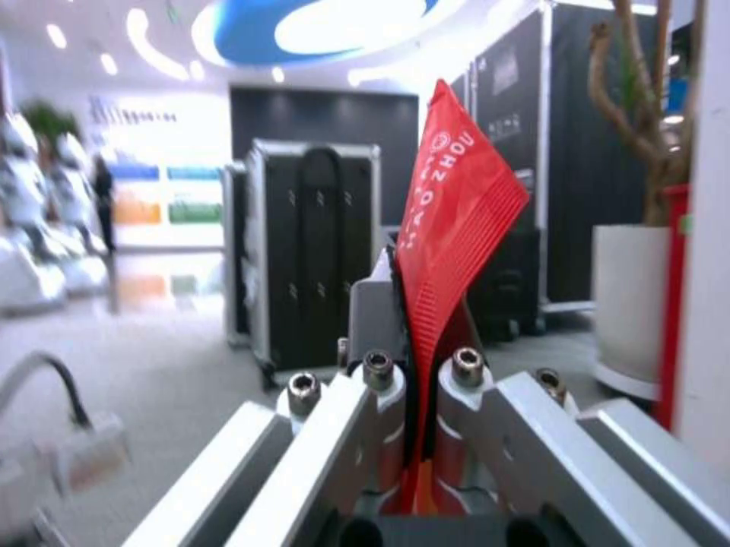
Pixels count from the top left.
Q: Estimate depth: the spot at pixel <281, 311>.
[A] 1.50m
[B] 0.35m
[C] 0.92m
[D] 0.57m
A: A
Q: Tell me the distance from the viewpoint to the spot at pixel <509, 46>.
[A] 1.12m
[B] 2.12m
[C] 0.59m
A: B
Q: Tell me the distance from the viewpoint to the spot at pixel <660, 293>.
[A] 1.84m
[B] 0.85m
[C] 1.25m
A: C
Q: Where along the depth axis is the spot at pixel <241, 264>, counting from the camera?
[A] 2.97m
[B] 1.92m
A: B
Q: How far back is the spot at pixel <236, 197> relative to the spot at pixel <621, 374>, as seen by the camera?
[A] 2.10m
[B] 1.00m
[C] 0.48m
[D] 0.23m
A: C
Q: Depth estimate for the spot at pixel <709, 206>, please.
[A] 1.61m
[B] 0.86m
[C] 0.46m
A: B
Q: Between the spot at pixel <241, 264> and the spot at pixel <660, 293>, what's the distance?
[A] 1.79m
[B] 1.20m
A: A
